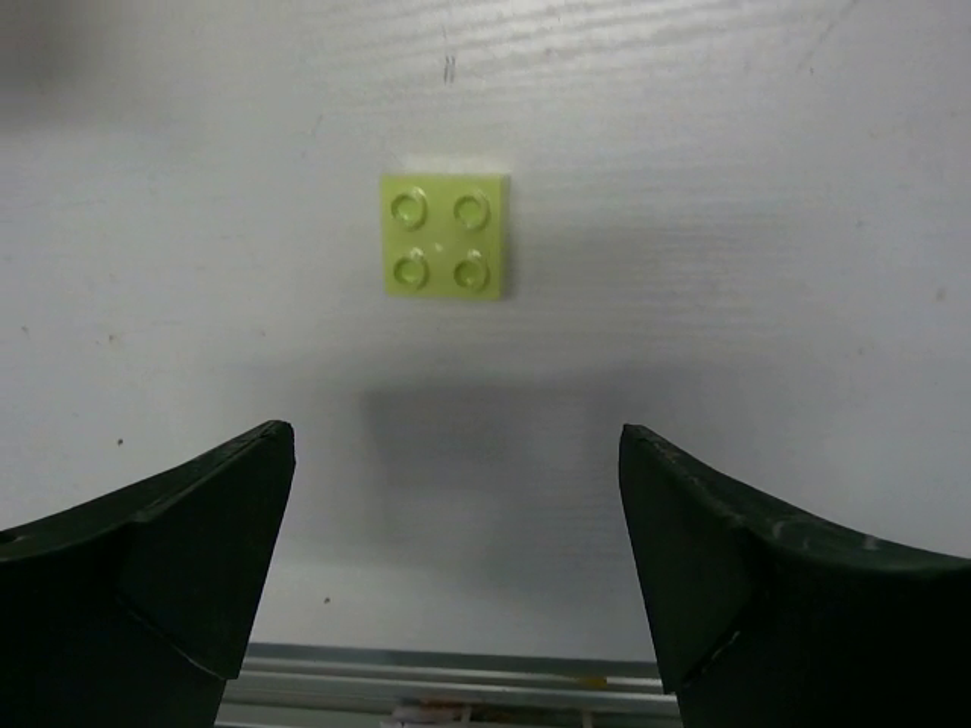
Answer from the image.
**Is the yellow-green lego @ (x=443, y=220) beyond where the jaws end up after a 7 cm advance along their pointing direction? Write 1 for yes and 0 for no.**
0

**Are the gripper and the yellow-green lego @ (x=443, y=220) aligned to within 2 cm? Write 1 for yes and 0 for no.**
0

